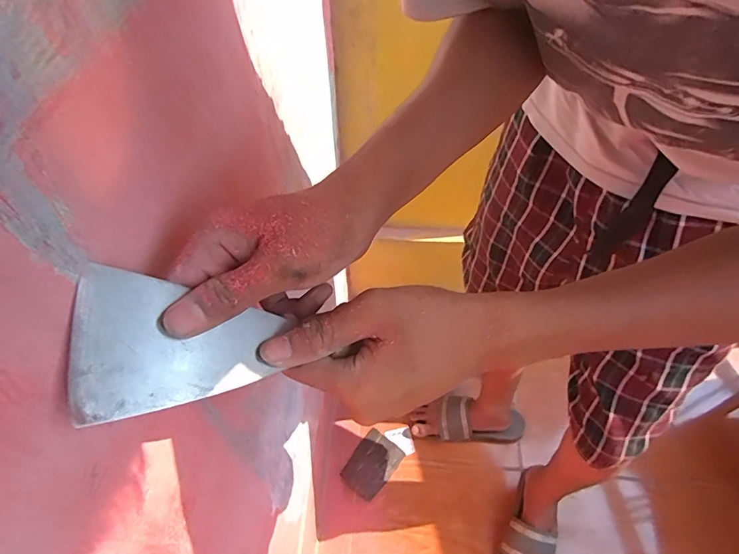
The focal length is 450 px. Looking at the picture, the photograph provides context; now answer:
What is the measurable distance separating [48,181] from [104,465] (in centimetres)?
14.1

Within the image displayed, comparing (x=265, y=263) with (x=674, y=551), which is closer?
(x=265, y=263)

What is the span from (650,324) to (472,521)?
3.236 feet

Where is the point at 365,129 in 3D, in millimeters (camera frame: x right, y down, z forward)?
(-8, -310, 950)

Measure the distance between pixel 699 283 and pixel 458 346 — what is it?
14.4 centimetres

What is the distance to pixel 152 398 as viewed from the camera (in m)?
0.201

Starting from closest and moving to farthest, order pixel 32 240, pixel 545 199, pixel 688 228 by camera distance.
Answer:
pixel 32 240
pixel 688 228
pixel 545 199

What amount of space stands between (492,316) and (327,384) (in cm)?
9.7

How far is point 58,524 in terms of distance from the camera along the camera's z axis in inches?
7.76

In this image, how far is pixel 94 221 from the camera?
0.684ft

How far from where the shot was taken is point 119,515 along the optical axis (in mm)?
241

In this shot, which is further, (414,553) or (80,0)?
(414,553)

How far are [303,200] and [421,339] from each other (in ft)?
0.318

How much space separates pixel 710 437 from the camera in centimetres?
125.9

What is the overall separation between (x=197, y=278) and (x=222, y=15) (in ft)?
0.744

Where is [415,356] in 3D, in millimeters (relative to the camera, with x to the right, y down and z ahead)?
(25, 43, 242)

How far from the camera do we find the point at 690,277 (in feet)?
0.854

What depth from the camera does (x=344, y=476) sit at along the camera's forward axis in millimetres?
1117

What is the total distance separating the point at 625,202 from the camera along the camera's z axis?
18.61 inches

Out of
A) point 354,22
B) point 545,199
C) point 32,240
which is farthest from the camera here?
point 354,22

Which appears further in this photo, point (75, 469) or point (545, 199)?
point (545, 199)

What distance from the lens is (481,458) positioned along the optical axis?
3.828 feet

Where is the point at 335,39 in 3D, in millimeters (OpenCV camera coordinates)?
(-60, -416, 790)
